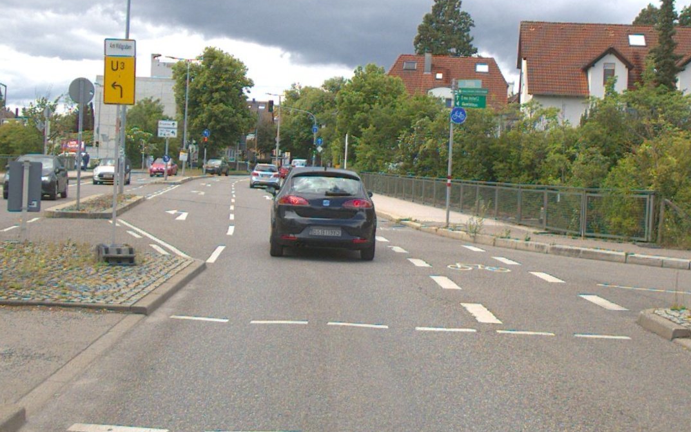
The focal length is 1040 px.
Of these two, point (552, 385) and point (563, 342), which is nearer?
point (552, 385)

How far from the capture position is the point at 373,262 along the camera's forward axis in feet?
54.9

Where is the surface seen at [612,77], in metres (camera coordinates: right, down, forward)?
(16.96, -8.37, 65.81)

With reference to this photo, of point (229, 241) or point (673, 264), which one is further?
point (229, 241)

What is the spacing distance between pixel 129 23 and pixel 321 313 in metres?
26.3

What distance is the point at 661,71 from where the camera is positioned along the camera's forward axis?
5709 cm

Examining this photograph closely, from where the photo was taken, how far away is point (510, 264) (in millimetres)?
17880

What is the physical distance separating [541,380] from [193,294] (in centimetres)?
517

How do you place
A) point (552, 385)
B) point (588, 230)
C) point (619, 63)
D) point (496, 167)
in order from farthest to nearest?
point (619, 63), point (496, 167), point (588, 230), point (552, 385)

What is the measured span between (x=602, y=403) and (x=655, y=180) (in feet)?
53.9

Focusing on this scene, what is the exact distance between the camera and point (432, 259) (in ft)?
59.0

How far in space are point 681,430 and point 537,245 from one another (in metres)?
15.1

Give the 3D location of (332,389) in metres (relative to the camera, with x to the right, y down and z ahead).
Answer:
(-0.09, 1.11, 7.08)

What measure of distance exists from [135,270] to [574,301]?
5.42 metres

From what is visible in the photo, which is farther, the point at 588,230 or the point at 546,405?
the point at 588,230

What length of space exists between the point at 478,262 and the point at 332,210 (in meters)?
3.07

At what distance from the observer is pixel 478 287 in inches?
540

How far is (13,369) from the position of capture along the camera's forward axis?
737 cm

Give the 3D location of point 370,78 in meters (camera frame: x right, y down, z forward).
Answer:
(1.69, -8.79, 69.71)

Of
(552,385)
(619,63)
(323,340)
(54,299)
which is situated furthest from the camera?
(619,63)

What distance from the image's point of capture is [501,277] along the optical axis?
15325 mm

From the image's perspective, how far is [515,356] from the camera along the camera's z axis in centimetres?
867

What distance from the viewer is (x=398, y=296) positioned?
12.4 meters
